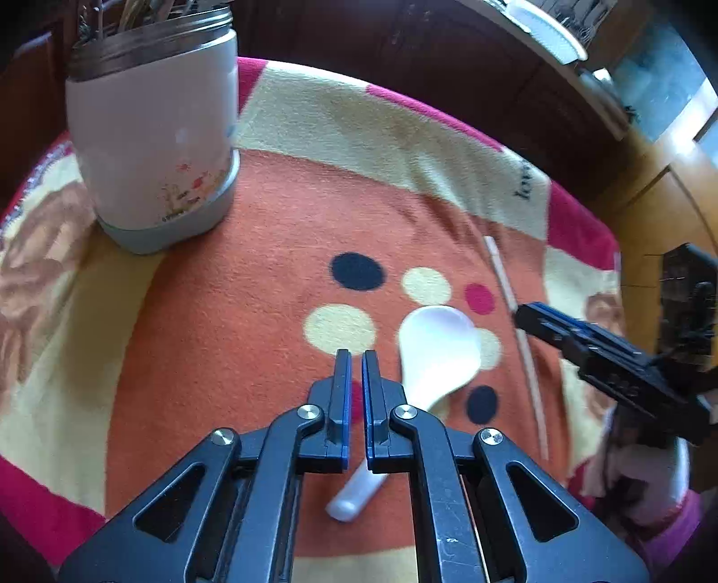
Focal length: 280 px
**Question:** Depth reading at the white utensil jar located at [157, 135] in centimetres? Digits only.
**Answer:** 8.0

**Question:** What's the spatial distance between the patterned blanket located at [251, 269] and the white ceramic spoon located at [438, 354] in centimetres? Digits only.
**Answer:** 12.4

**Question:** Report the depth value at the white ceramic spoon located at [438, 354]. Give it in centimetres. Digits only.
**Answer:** 16.4

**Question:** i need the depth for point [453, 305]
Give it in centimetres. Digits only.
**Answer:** 19.3

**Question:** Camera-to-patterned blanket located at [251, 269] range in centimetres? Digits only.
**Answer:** 15.4

